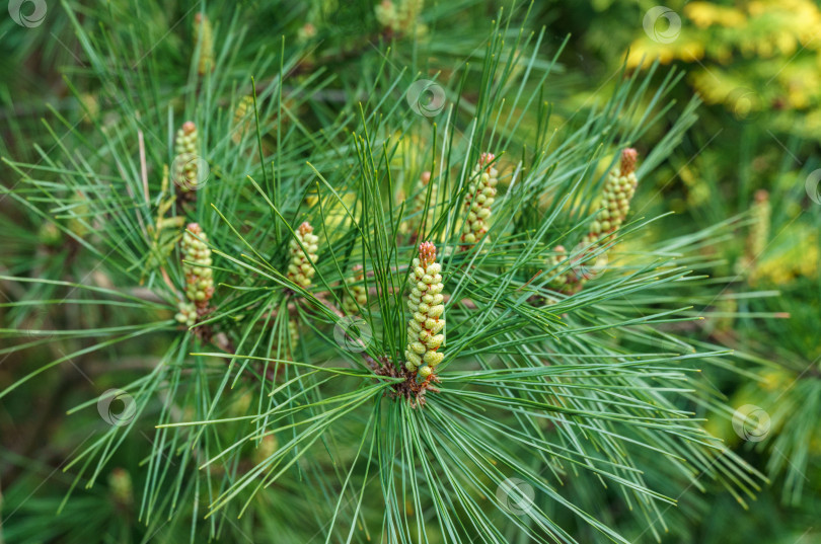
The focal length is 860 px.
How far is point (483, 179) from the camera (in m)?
0.338
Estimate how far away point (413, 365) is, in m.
0.311
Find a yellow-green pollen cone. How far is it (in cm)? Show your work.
Position in the image: (600, 225)
Opposite edges: (563, 292), (638, 153)
Span in the image = sqrt((638 - 563)^2 + (292 - 153)^2) = 158 px
Real span ≈ 7.1 cm
Distance from the camera = focal length * real span / span in the image = 860 * 7.1 / 158 = 38.6 cm
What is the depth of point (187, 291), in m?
0.365
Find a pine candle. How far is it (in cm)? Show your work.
Position in the image: (425, 314)
Opposite edges: (422, 381), (428, 242)
Span in the image = sqrt((428 - 422)^2 + (381 - 242)^2) = 139 px
Real span ≈ 4.8 cm
Distance from the camera = focal length * real span / span in the image = 860 * 4.8 / 139 = 29.7 cm
